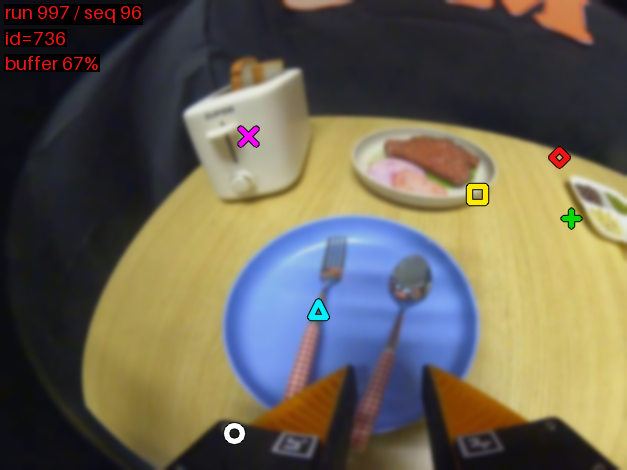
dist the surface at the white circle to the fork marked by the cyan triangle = 5.7 inches
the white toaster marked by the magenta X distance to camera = 11.0 inches
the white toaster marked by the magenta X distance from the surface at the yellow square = 10.7 inches
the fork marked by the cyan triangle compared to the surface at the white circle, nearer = the surface at the white circle
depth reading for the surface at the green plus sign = 8.9 inches
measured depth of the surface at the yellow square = 10.1 inches
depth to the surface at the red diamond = 13.3 inches
